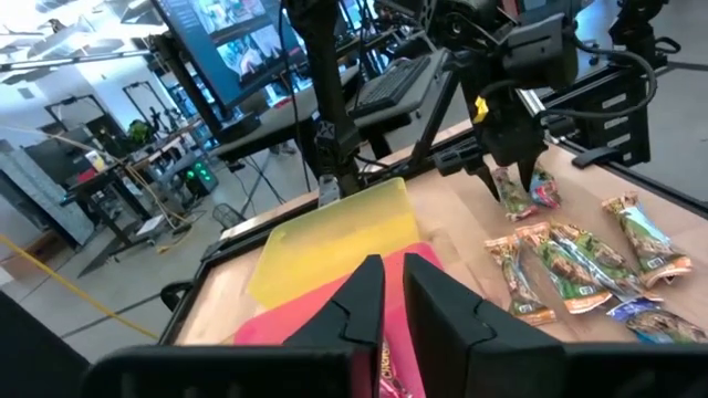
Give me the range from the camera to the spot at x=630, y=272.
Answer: roughly 12.9 inches
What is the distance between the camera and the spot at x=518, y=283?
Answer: roughly 14.6 inches
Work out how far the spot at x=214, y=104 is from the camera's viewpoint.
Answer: roughly 48.1 inches
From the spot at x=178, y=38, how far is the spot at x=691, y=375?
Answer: roughly 48.2 inches
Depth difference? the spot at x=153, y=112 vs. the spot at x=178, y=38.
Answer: roughly 145.6 inches
